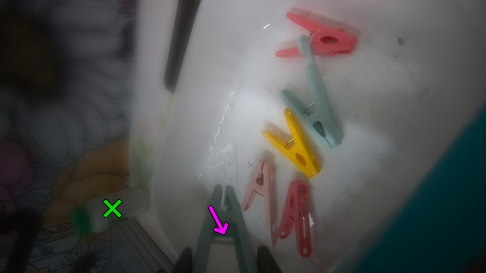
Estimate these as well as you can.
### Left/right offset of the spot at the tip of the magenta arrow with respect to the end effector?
1 millimeter to the left

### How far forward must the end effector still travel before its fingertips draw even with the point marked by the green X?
166 millimeters

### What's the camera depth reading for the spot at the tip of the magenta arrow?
101 millimeters

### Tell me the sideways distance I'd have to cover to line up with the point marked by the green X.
174 millimeters to the left

